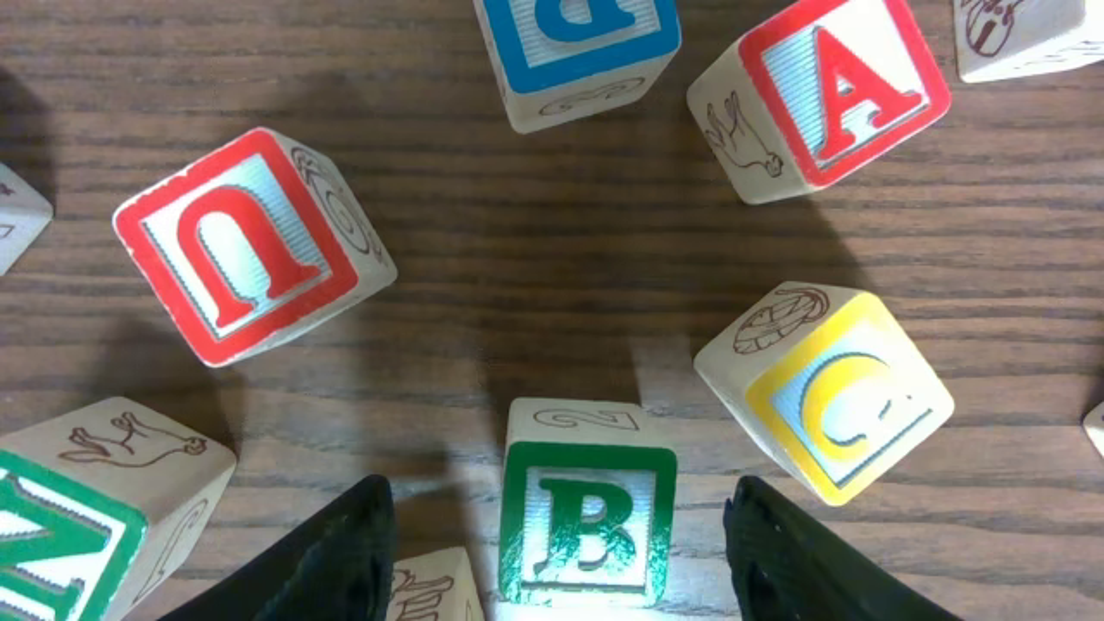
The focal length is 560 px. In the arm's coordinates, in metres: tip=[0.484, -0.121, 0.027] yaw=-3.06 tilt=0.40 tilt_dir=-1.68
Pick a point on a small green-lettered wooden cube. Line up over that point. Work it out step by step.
Small green-lettered wooden cube: at (592, 466)
Going straight down, the gripper lands at: (549, 503)
Offset right in the picture ≈ 0.008 m
Offset up in the picture ≈ 0.007 m
Picture right, in the arm's axes = (cos(yaw), sin(yaw)) = (cos(-3.06), sin(-3.06)) = (-0.997, -0.082)
Picture up, in the arm's axes = (-sin(yaw), cos(yaw)) = (0.082, -0.997)
Move = offset right × picture right + offset up × picture up = 0.008 × (-0.997, -0.082) + 0.007 × (0.082, -0.997) = (-0.007, -0.008) m
New position = tip + move = (0.484, -0.121) + (-0.007, -0.008) = (0.477, -0.129) m
Distance to move = √((-0.007)² + (-0.008)²) = 0.011 m
Already lined up (within 0.02 m)? 0.011 < 0.02, so yes
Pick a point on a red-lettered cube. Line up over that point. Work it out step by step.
Red-lettered cube: at (821, 88)
Going straight down, the gripper lands at: (549, 503)
Offset right in the picture ≈ 0.046 m
Offset up in the picture ≈ 0.071 m
Picture right, in the arm's axes = (cos(yaw), sin(yaw)) = (cos(-3.06), sin(-3.06)) = (-0.997, -0.082)
Picture up, in the arm's axes = (-sin(yaw), cos(yaw)) = (0.082, -0.997)
Move = offset right × picture right + offset up × picture up = 0.046 × (-0.997, -0.082) + 0.071 × (0.082, -0.997) = (-0.040, -0.075) m
New position = tip + move = (0.484, -0.121) + (-0.040, -0.075) = (0.444, -0.196) m
Distance to move = √((-0.040)² + (-0.075)²) = 0.085 m
Already lined up (within 0.02 m)? 0.085 ≥ 0.02, so no
